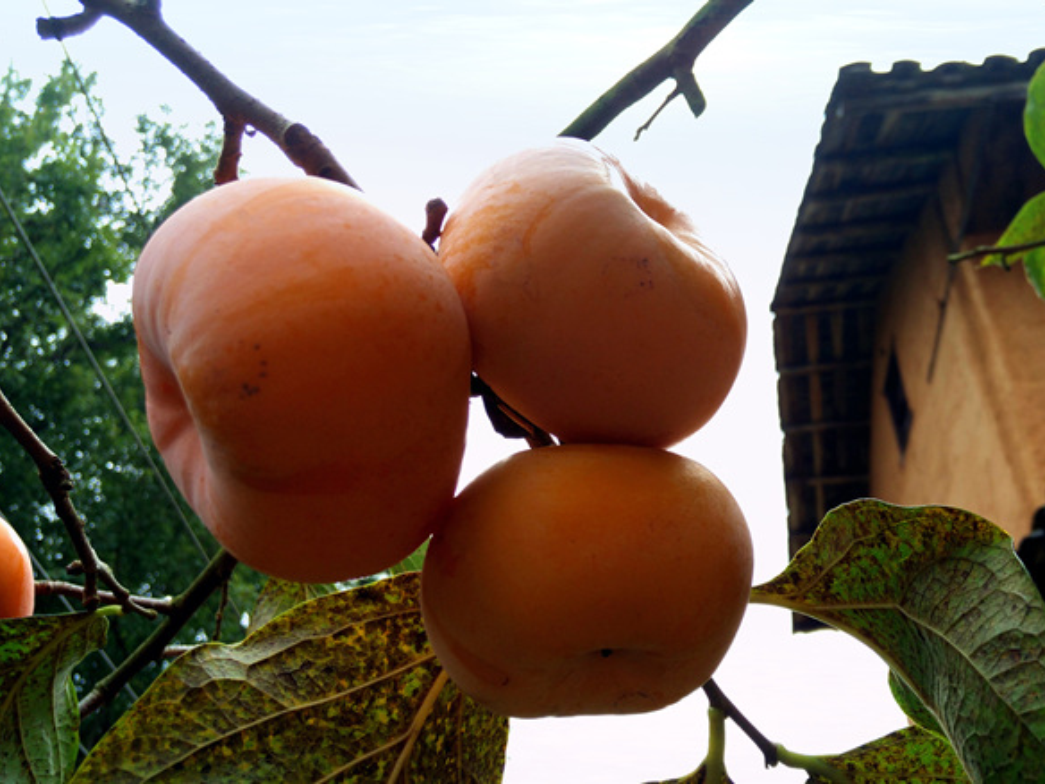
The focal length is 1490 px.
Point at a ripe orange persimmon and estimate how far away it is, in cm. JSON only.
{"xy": [303, 374], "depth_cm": 29.5}
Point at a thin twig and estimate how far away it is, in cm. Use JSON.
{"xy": [161, 632], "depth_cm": 32.5}
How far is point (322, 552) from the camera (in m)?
0.300
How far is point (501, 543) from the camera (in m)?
0.301
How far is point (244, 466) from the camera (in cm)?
29.6
